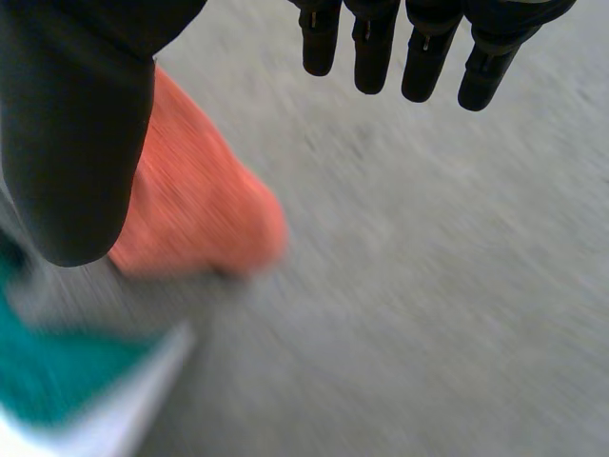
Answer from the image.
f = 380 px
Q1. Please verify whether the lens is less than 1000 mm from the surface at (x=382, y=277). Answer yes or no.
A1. Yes.

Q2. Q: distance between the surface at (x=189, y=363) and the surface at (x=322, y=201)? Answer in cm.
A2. 37.4 cm.

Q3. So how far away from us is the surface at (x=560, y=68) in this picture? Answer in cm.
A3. 55.9 cm.

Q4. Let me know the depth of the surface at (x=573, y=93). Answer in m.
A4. 0.568 m.

